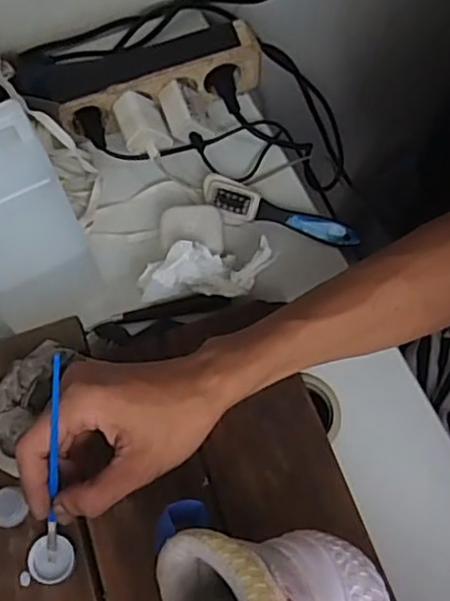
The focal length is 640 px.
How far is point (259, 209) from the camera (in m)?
0.551
